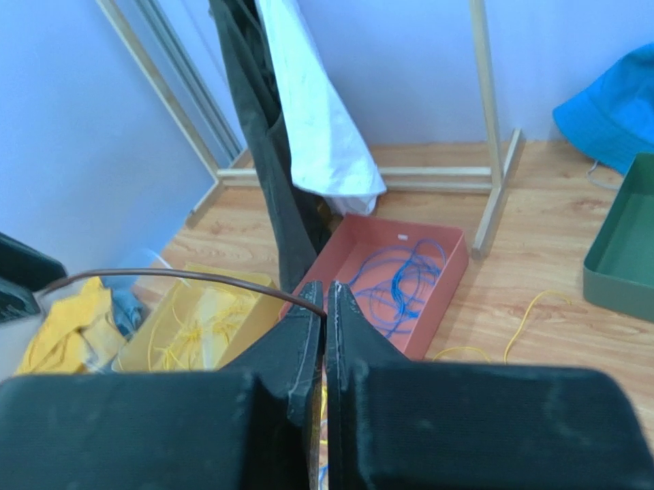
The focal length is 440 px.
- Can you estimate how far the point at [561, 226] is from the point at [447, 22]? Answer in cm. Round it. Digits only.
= 34
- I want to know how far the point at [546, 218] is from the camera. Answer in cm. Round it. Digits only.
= 61
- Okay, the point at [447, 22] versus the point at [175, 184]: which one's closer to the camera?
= point at [447, 22]
